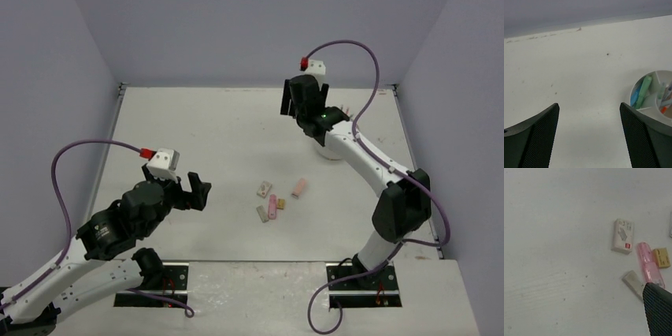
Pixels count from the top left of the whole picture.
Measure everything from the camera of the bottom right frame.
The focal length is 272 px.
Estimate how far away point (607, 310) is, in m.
0.41
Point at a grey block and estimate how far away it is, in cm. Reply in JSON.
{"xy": [632, 284], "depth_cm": 42.1}
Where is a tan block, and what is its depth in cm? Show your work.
Pixel: (662, 257)
Edges: (658, 248), (665, 268)
Size in the image = √((665 − 658)² + (268 − 248)²) = 21 px
Actual size ≈ 3.3 cm
Distance = focal length × actual size / size in the image = 272 × 3.3 / 21 = 42.7 cm
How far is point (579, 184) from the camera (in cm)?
46.9
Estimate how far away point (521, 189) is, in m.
0.44
